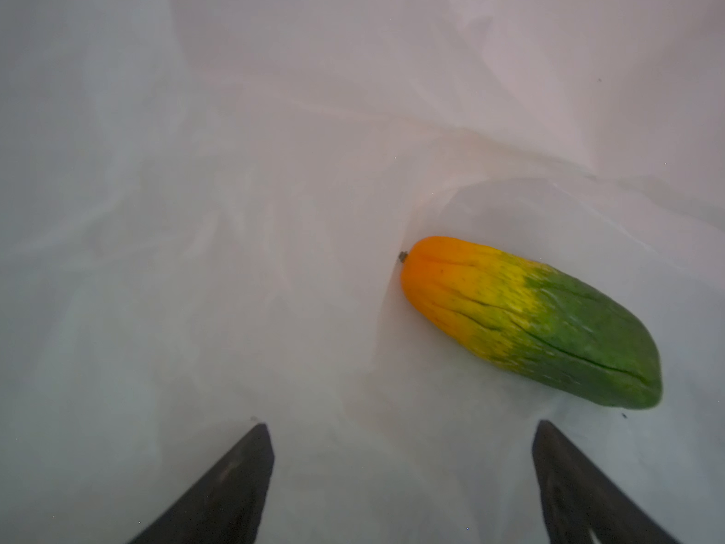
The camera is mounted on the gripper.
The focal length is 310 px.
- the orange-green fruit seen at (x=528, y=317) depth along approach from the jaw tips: 2 inches
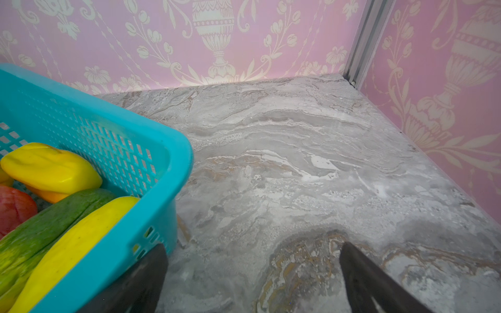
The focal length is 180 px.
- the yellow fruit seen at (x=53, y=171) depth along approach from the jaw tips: 3 inches
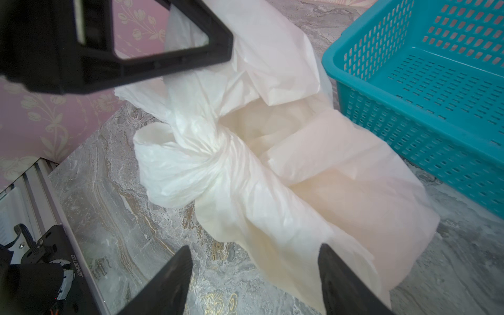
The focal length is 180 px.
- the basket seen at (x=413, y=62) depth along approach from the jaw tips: 12 inches
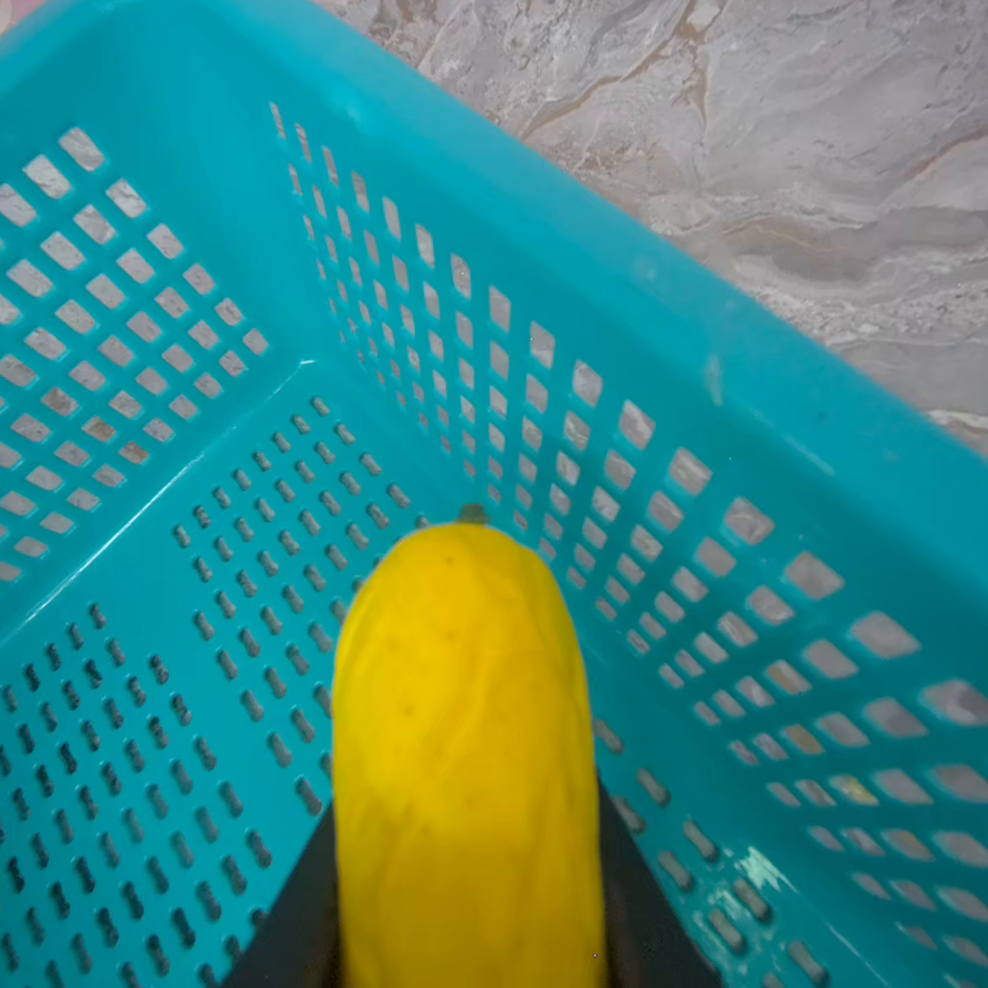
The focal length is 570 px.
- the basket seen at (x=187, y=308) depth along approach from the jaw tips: 5 inches
